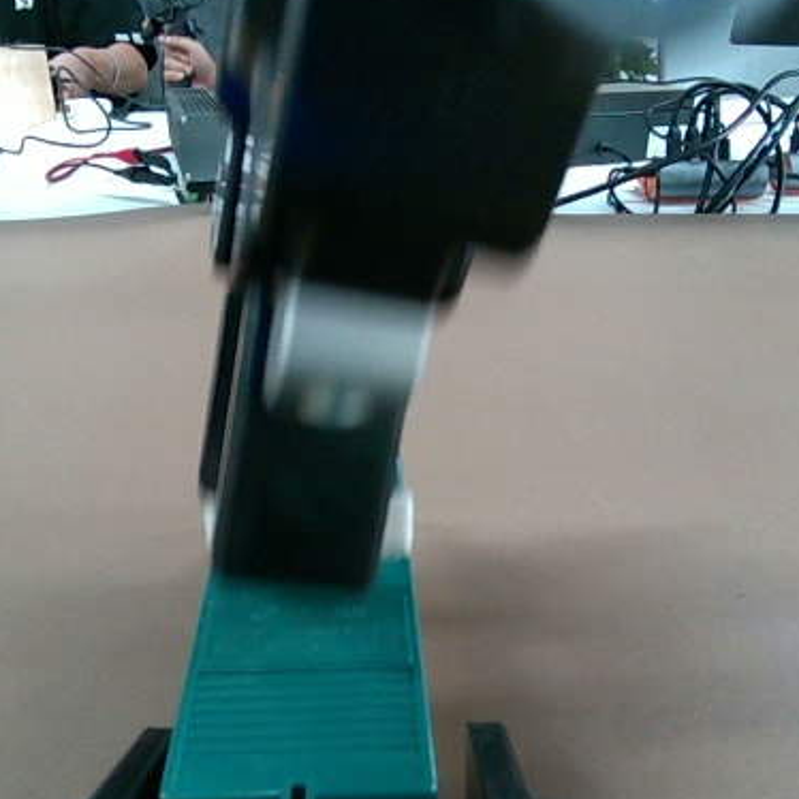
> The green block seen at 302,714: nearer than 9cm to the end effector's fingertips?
Yes.
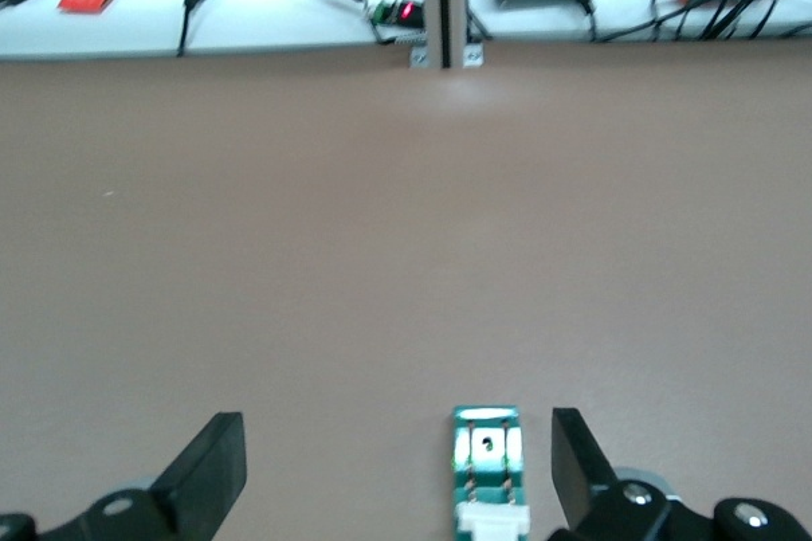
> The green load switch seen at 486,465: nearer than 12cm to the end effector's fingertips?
No.
